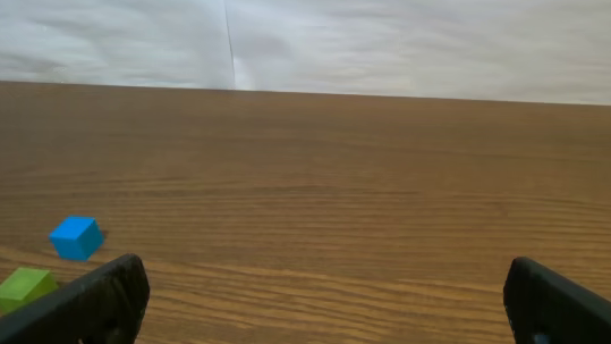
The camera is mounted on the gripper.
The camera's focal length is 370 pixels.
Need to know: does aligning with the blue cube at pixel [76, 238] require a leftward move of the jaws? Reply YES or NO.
YES

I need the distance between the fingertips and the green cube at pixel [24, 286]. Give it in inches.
11.2

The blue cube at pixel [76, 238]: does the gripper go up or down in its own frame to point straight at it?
down

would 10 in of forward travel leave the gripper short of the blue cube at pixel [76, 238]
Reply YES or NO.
NO

